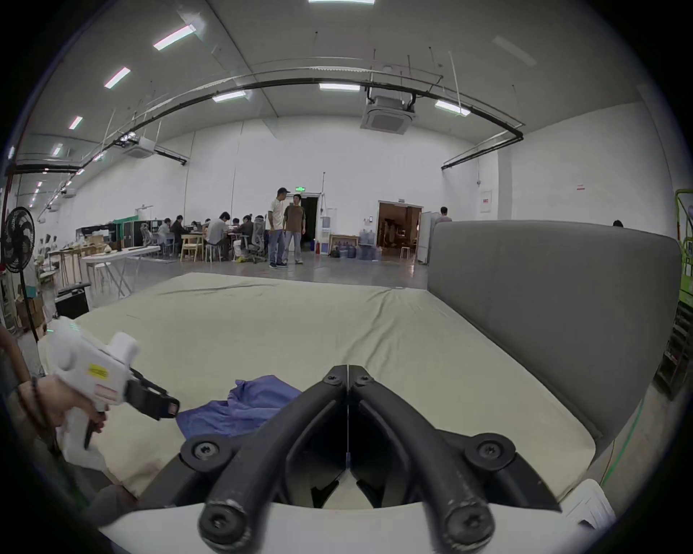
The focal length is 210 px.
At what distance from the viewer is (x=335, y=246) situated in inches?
266.86

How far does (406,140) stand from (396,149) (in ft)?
2.039

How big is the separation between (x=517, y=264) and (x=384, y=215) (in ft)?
23.952

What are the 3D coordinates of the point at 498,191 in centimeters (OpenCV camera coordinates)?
(545.9, -308.8, 562.8)

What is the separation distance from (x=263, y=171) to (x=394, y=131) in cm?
496.0

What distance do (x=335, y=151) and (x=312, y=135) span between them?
1.115 meters

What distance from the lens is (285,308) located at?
0.945 metres

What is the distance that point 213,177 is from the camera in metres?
6.341

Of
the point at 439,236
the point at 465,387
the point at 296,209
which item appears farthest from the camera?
the point at 296,209

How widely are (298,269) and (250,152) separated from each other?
5.484 meters

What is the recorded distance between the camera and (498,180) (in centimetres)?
554.1

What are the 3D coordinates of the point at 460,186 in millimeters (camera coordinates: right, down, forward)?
(4441, -3555, 6723)

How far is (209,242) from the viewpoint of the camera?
4.153m

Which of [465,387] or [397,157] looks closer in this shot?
[465,387]

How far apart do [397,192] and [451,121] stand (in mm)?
3487

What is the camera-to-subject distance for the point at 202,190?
21.029ft

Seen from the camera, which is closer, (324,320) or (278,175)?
(324,320)

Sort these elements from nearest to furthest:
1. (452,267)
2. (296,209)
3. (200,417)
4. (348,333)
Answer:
(200,417) < (348,333) < (452,267) < (296,209)

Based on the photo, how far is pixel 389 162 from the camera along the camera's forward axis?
6.566 meters

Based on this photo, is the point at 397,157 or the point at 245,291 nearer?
the point at 245,291

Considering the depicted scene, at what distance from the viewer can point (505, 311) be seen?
0.628 metres

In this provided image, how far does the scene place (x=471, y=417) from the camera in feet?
1.131

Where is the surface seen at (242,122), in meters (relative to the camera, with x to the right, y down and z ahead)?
(-4.102, -6.129, 5.907)
